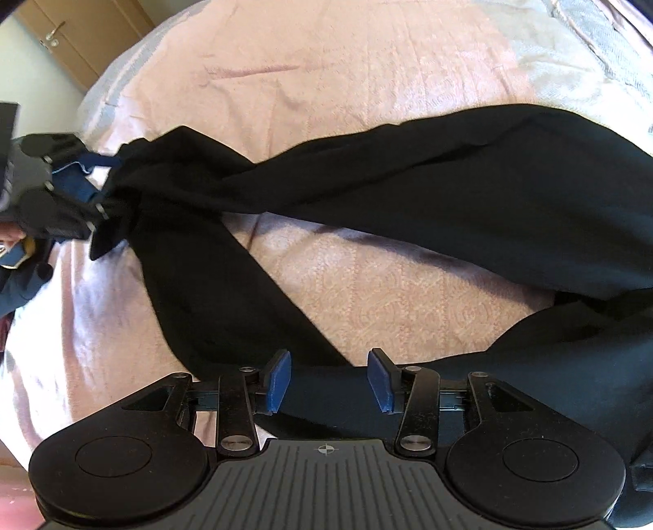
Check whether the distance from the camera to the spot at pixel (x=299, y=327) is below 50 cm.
Yes
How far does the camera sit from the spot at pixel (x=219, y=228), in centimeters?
29.3 cm.
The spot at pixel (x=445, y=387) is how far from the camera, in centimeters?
I'd say 8.7 cm.
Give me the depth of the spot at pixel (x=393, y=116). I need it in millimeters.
299 mm from the camera.
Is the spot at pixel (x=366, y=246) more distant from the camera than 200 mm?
Yes
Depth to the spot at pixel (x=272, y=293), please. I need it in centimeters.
That's 25.7 cm.
